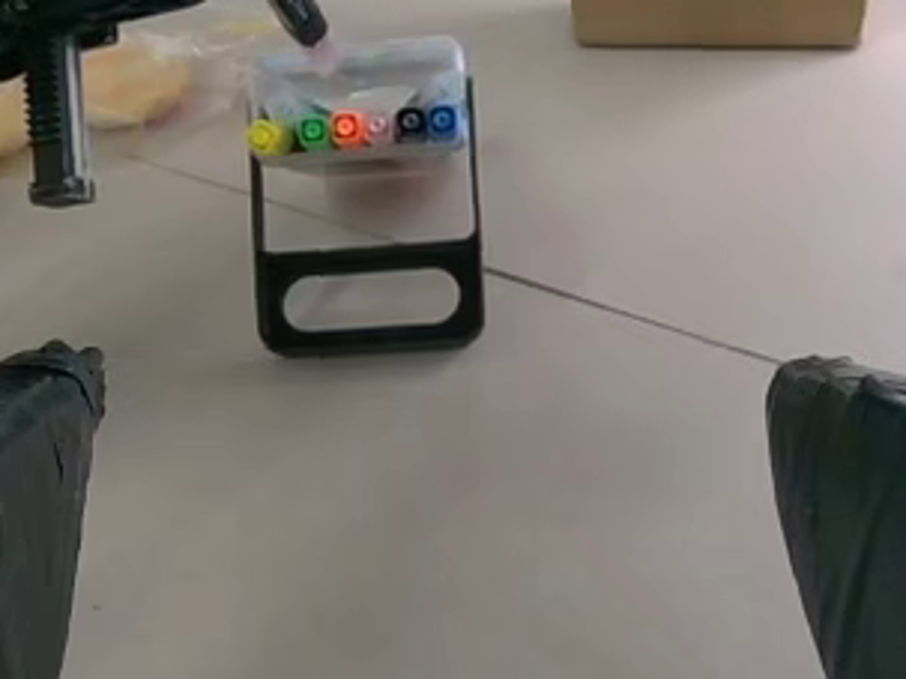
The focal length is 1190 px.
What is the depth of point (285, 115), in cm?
36.1
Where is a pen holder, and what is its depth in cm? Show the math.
Position in the image: (369, 118)
Edge pixels: (356, 45), (372, 350)
Span in pixels = sqrt((372 - 356)^2 + (350 - 45)^2) = 305 px
Actual span ≈ 9.8 cm
Distance = focal length * actual span / span in pixels = 1190 * 9.8 / 305 = 38.2 cm
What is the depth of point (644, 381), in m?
0.358
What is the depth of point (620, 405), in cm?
35.0
